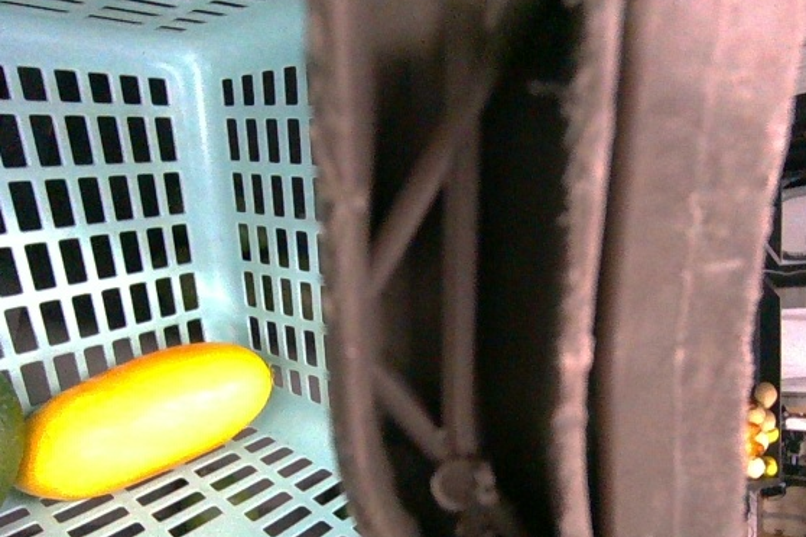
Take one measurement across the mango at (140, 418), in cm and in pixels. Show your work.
Real size ≈ 5.6 cm
Opposite edges: (117, 365), (163, 471)
Size in pixels = √((163 - 117)² + (471 - 365)²) = 116 px
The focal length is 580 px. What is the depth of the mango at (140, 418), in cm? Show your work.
Distance = focal length × real size / size in pixels = 580 × 5.6 / 116 = 28.0 cm
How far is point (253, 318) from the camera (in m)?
0.337
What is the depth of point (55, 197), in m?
0.267
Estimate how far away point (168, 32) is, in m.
0.266
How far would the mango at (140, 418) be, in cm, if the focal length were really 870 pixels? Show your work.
Distance = focal length × real size / size in pixels = 870 × 5.6 / 116 = 42.0 cm
